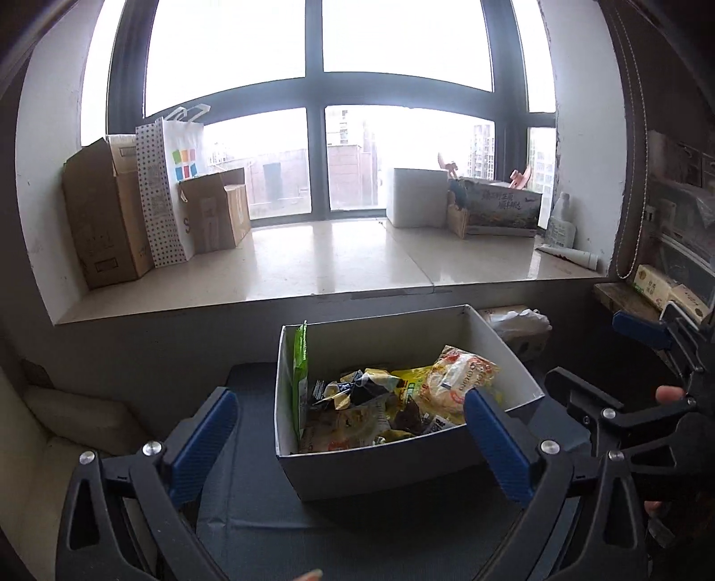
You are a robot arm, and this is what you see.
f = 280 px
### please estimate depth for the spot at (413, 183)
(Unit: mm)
Approx. 709 mm

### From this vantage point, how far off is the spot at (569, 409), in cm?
Approx. 10.0 cm

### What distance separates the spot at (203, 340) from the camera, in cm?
Approx. 45.0 cm

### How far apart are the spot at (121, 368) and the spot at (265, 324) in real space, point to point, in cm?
Approx. 40.4 cm

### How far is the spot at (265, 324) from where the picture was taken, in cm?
Approx. 45.1 cm

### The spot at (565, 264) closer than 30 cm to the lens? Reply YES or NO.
NO

